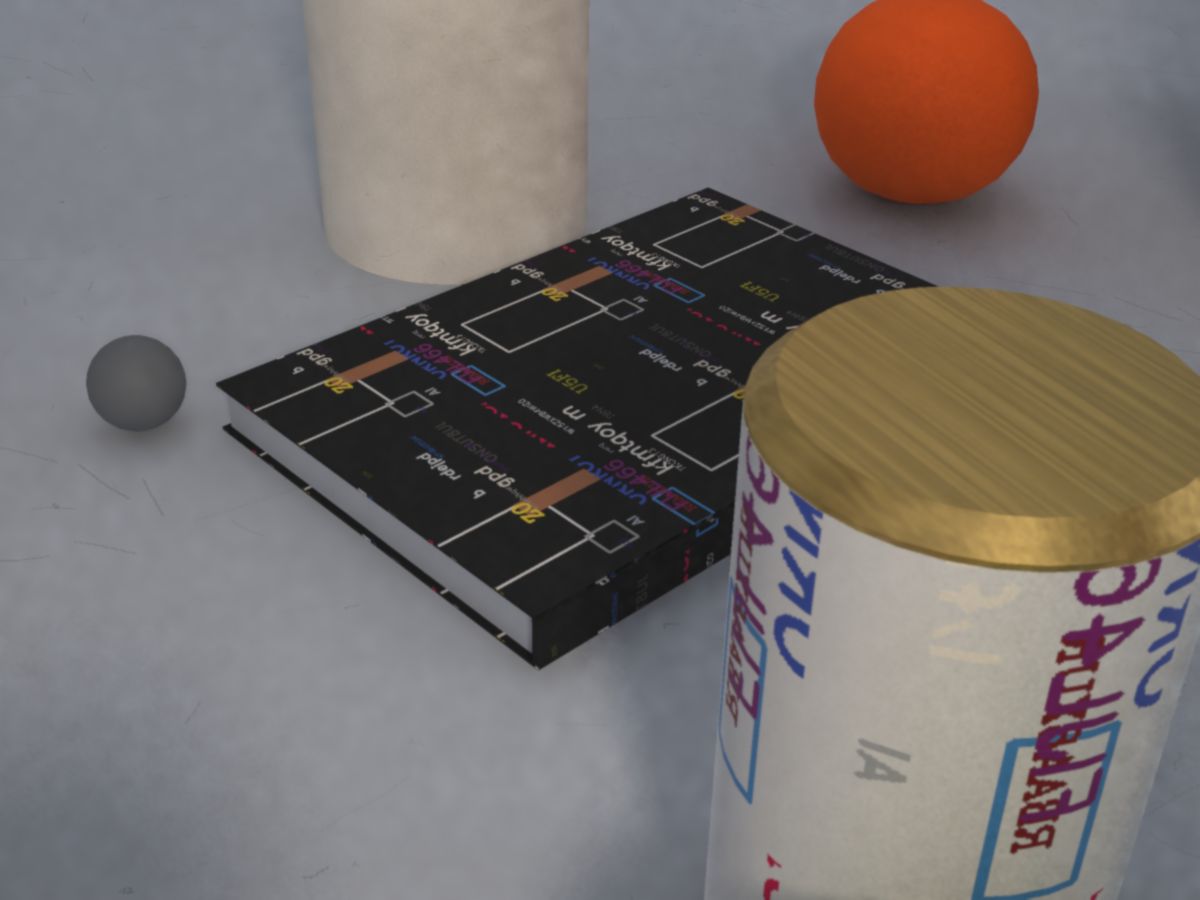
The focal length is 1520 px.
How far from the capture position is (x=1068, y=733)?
0.636ft

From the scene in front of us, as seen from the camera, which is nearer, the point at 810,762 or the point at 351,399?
the point at 810,762

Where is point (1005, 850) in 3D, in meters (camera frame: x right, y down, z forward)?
(0.055, 0.054, 0.205)

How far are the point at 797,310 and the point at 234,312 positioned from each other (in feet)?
0.564

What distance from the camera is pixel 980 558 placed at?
0.178m

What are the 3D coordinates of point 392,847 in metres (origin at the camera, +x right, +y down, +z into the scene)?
(-0.040, 0.077, 0.293)

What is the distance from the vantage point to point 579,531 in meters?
0.353

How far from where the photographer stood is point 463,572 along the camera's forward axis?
13.68 inches

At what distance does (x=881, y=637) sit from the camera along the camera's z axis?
0.190 meters

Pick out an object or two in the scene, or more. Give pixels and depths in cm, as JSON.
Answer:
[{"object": "book", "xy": [555, 414], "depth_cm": 39.4}]

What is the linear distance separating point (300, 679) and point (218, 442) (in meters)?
0.100

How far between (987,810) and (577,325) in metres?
0.254

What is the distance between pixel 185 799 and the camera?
0.992ft

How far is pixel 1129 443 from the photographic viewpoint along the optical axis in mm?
192

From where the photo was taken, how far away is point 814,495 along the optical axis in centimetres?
18.8

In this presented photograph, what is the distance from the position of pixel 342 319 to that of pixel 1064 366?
295 mm

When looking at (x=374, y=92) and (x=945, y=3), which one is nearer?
(x=374, y=92)
